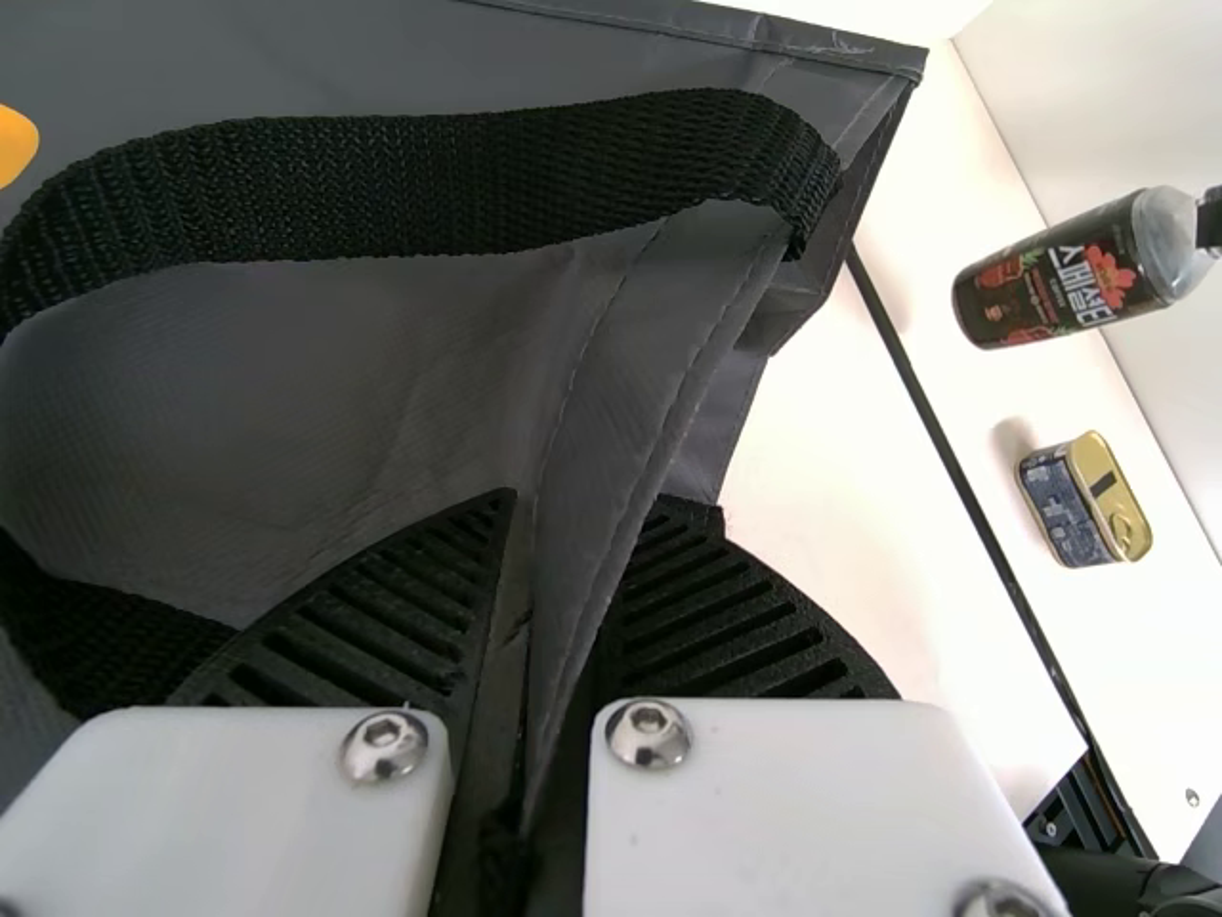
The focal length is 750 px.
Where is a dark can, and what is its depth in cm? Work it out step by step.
Position in the image: (1089, 514)
Opposite edges: (1054, 446), (1112, 562)
Size in the image = √((1112 − 1054)² + (562 − 446)²) = 130 px
Physical size ≈ 9.3 cm
Distance from the camera = focal length × physical size ÷ size in the image = 750 × 9.3 ÷ 130 = 53.7 cm
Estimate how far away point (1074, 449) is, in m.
0.553
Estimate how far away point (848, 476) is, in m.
0.491
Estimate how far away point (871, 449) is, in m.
0.510
